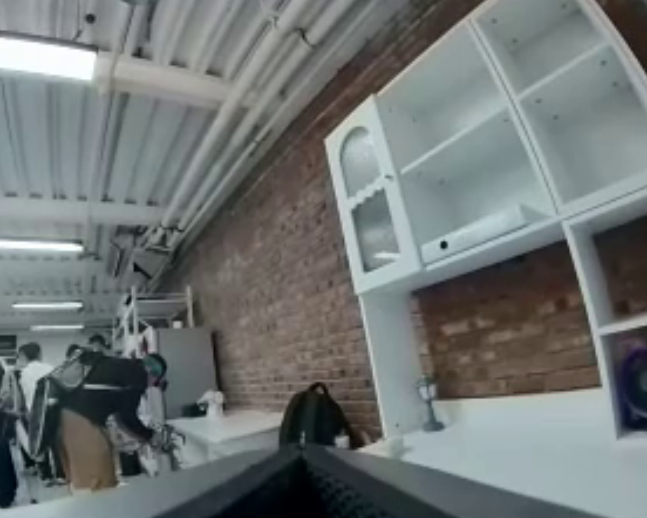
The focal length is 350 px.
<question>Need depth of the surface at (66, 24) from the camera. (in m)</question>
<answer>Roughly 1.531 metres from the viewpoint.</answer>
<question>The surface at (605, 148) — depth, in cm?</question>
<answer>Estimated at 84.6 centimetres.</answer>
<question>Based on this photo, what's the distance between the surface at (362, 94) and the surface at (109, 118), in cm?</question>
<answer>~193.9 centimetres</answer>
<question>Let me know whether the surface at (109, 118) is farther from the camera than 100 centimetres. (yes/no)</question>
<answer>Yes</answer>
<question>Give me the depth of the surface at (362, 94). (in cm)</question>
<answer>I'd estimate 178.0 centimetres.</answer>
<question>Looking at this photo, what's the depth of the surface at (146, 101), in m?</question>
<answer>It's about 2.346 metres away.</answer>
